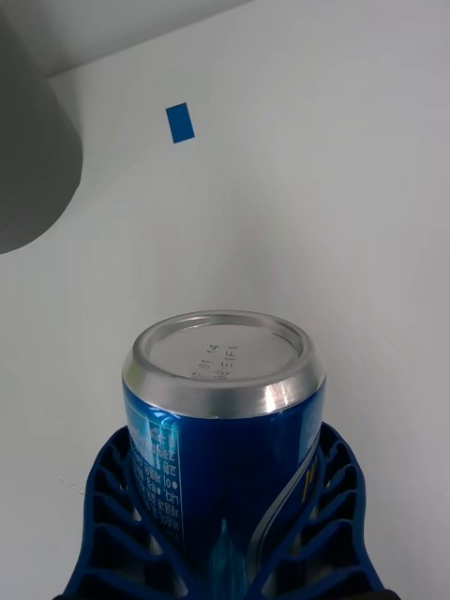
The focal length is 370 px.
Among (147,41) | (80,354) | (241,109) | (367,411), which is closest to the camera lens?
(367,411)

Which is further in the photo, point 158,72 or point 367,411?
point 158,72

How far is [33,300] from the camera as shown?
0.293 meters

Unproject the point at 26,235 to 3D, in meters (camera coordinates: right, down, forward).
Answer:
(-0.160, -0.055, 0.301)

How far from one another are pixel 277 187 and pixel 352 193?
2.24 inches

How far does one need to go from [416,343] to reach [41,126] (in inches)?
11.73

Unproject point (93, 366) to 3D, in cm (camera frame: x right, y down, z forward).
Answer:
(-9.5, 4.7, 27.2)

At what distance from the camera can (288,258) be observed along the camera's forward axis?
10.65 inches

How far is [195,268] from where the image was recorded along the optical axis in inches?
11.00

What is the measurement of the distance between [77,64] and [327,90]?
9.47 inches

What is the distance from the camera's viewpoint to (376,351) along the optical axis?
246mm

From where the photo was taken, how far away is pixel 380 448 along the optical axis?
231mm

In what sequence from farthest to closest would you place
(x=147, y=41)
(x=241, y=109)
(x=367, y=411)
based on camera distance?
(x=147, y=41) → (x=241, y=109) → (x=367, y=411)

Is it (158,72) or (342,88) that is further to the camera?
(158,72)

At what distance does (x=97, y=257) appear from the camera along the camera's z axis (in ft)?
0.965

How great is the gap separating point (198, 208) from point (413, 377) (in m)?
0.196

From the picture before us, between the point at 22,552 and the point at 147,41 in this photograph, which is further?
the point at 147,41

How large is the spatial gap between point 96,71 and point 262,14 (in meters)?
0.162

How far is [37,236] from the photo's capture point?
12.14 inches

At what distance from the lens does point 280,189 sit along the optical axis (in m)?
0.285

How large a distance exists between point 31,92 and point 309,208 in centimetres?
20.8

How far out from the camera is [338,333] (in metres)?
0.252

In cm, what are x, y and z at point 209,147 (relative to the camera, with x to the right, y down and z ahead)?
(-1.0, -12.8, 30.4)
